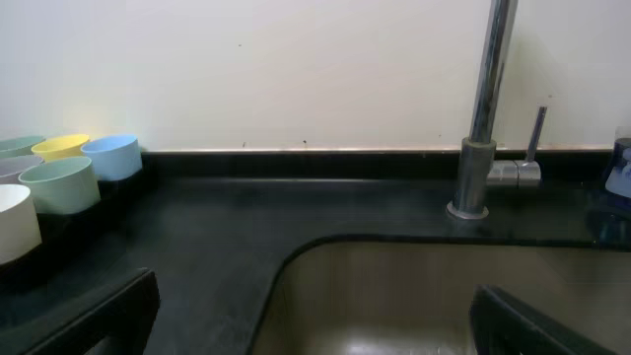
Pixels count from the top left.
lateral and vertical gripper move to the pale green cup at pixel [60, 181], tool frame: 31 cm left, 11 cm down
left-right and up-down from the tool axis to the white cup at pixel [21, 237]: 31 cm left, 14 cm down
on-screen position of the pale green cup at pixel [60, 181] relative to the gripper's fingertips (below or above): above
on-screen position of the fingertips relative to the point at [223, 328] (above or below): above
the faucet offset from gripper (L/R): 19 cm right
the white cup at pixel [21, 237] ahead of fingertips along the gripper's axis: 19 cm
